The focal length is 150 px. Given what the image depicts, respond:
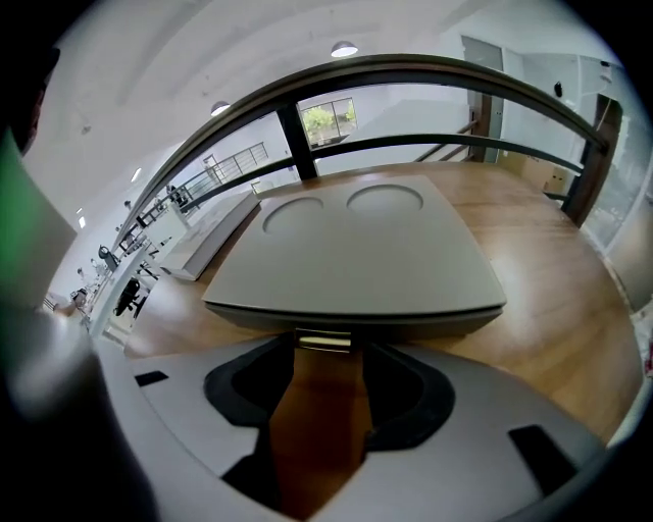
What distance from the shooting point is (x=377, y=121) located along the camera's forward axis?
129.5cm

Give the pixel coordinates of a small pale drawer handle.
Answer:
[322, 340]

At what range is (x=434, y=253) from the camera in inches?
3.80

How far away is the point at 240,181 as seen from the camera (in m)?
0.515

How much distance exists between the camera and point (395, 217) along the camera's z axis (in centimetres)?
13.2

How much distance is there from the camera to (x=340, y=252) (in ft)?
0.398

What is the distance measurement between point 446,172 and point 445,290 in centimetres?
35.7

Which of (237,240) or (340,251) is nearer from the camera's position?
(340,251)

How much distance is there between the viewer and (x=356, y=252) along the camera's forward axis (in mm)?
117

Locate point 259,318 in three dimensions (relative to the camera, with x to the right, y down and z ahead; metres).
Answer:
(-0.054, 0.046, 0.114)

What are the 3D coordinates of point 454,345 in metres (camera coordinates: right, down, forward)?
(0.104, 0.068, 0.094)

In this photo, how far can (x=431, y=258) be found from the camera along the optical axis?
0.095 meters

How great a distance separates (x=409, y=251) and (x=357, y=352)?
91mm

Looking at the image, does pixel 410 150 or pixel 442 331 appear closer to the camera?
pixel 442 331

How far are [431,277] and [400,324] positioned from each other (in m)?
0.035

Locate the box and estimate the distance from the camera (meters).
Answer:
[357, 245], 0.121 meters

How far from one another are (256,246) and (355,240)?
0.346 ft

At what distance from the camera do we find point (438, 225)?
0.111 m

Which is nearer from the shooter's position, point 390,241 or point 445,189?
point 390,241
